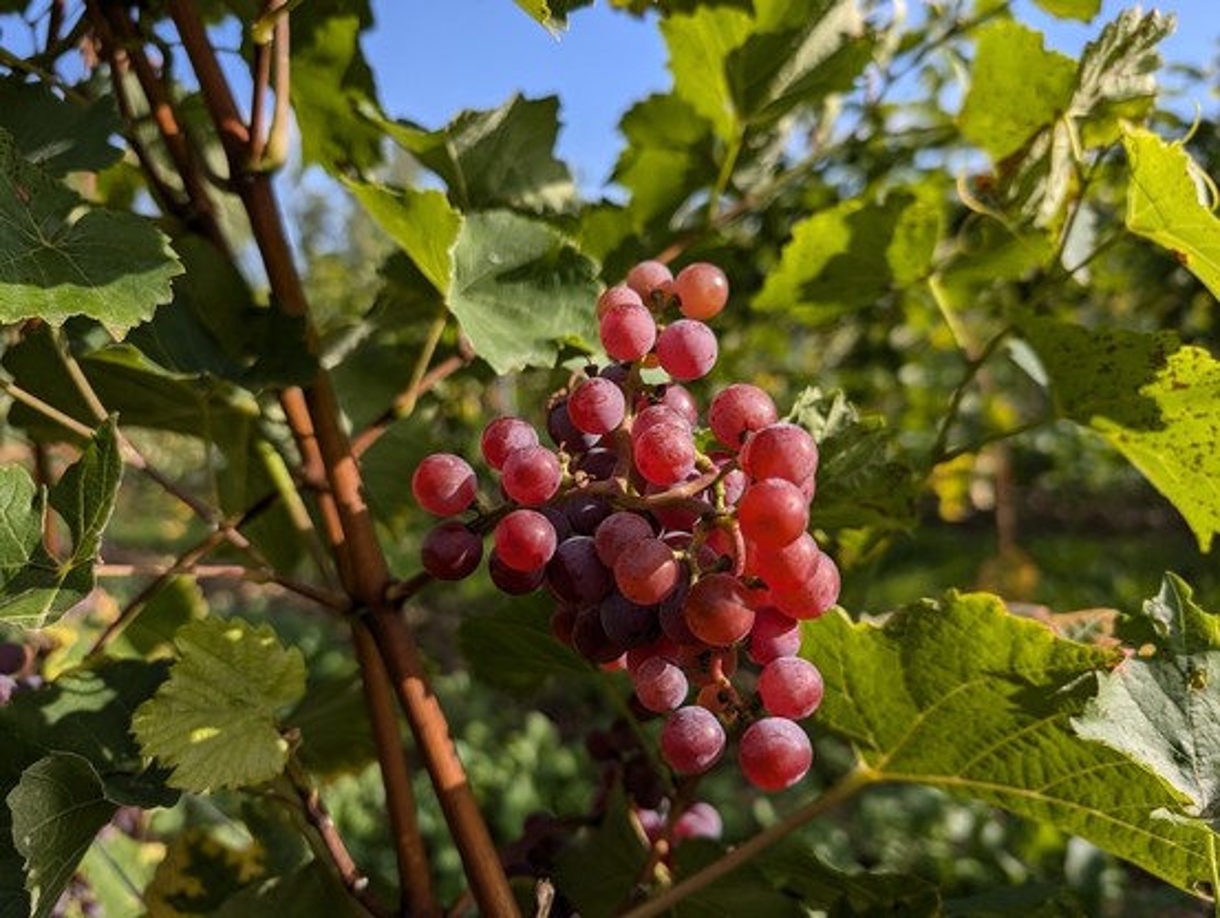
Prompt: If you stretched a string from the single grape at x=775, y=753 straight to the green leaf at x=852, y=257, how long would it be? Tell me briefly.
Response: 25.0 cm

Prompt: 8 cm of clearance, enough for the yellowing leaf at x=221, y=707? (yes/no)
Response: yes

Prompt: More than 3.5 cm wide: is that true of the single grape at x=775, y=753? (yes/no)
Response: no

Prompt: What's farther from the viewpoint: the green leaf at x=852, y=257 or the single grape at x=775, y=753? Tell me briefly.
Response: The green leaf lies farther out.

